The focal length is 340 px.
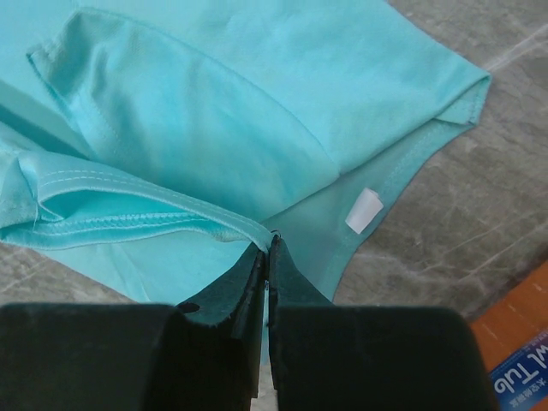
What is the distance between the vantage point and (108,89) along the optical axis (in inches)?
8.18

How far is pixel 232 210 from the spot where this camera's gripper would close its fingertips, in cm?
8.3

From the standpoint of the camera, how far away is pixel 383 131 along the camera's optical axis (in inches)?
8.12

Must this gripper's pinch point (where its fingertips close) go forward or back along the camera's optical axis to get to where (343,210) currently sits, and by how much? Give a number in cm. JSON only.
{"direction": "forward", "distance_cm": 7.9}

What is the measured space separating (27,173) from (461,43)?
266mm

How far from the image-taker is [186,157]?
0.22 metres

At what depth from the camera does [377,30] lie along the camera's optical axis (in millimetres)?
199

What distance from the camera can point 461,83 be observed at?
0.20 m

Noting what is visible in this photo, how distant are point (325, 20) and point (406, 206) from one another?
12.8cm

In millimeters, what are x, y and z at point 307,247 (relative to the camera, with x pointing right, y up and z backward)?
(19, -31, -237)

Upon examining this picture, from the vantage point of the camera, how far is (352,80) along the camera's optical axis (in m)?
0.21

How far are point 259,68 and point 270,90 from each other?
1.5 cm

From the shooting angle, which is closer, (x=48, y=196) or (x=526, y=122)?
(x=48, y=196)

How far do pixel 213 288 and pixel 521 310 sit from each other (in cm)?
19.8

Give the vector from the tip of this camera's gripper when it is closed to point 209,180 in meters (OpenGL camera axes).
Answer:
(-0.042, 0.034, -0.073)

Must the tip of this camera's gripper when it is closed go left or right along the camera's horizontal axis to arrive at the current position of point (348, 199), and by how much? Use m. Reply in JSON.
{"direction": "right", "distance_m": 0.051}

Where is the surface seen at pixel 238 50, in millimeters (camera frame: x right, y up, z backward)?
(-26, 93, -203)

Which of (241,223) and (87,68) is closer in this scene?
(241,223)

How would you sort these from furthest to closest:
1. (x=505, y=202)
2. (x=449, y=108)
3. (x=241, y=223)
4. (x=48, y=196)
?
(x=505, y=202) > (x=449, y=108) > (x=48, y=196) > (x=241, y=223)

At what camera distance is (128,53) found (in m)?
0.20

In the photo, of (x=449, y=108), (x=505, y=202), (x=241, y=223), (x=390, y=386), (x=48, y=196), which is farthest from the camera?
(x=505, y=202)

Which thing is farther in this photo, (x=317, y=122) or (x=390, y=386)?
(x=317, y=122)

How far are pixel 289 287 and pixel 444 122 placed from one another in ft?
0.57

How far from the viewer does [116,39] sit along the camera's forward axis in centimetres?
20.1

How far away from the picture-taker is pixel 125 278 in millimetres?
238

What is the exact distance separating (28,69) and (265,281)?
0.21m

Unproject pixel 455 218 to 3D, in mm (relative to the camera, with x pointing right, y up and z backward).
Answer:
(120, -10, -229)
